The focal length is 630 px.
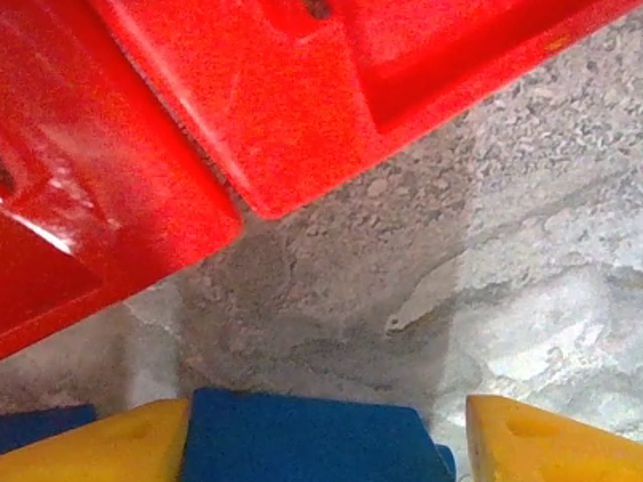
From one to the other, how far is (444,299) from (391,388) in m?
0.018

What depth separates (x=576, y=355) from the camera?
0.366 feet

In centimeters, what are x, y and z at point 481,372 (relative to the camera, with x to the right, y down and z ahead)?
(2.8, 2.3, 11.1)

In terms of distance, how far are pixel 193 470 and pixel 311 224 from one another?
0.133 feet

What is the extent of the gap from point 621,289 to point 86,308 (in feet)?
0.289

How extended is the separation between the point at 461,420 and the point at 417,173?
0.147 feet

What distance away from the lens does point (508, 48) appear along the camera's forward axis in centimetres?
6.3

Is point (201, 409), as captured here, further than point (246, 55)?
Yes

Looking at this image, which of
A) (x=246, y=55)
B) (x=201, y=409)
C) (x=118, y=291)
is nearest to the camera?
(x=246, y=55)

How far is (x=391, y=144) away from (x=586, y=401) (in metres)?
0.074

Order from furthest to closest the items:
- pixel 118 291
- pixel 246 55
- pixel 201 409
1. pixel 201 409
2. pixel 118 291
3. pixel 246 55

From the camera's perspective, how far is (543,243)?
0.106 m

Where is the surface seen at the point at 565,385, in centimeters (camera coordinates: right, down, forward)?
(4.3, 2.5, 11.3)

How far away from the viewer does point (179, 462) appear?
8.7 cm

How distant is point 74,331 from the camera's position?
10.3 centimetres

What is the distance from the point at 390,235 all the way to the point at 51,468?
0.059 m

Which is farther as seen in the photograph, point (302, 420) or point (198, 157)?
point (302, 420)

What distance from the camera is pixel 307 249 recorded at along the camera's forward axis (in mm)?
103

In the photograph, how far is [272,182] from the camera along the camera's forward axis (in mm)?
60

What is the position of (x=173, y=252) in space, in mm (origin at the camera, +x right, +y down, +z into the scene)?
(-15, 1, 64)

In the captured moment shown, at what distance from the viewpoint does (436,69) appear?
0.062 m

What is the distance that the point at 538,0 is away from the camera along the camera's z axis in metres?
0.062

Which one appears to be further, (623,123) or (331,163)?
(623,123)
